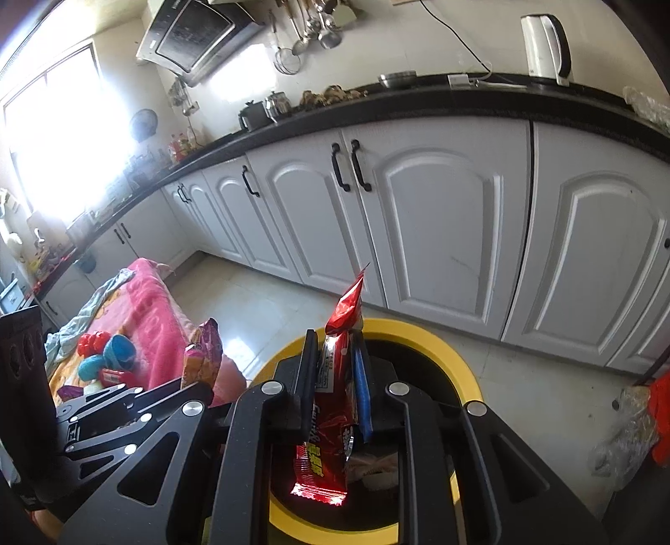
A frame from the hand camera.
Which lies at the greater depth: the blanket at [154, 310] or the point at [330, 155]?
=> the point at [330, 155]
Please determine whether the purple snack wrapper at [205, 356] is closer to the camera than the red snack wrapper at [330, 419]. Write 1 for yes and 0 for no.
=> 0
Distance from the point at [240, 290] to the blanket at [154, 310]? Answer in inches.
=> ~39.4 in
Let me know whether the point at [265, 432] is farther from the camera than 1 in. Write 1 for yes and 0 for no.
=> 1
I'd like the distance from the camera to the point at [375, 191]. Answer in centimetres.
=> ~56.8 cm
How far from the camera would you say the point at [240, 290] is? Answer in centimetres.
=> ~139.8 cm
